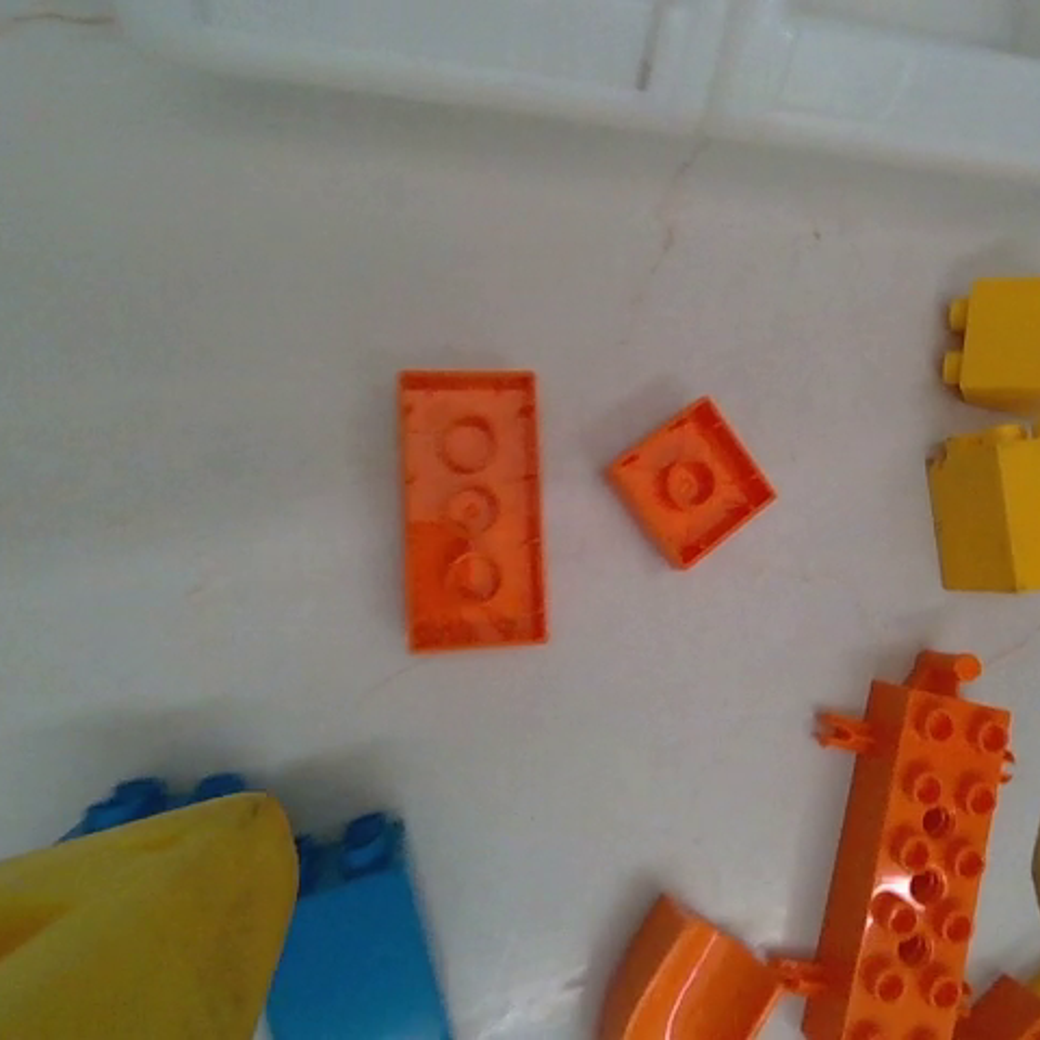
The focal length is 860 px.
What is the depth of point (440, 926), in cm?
19.9
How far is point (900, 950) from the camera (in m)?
0.22
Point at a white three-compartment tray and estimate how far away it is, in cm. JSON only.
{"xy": [930, 111], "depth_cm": 20.5}
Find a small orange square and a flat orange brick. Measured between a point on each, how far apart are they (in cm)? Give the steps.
Small orange square: at (692, 479), depth ≈ 21.5 cm
Flat orange brick: at (471, 510), depth ≈ 19.5 cm
Offset in the image plane ≈ 5.2 cm
Depth offset = 21.5 - 19.5 = 2.0 cm
Distance = √(offset in the image plane² + depth offset²) = √(5.2² + 2.0²) = 5.6 cm
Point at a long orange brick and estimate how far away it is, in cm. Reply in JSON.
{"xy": [919, 848], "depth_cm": 21.3}
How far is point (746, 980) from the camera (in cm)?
20.9
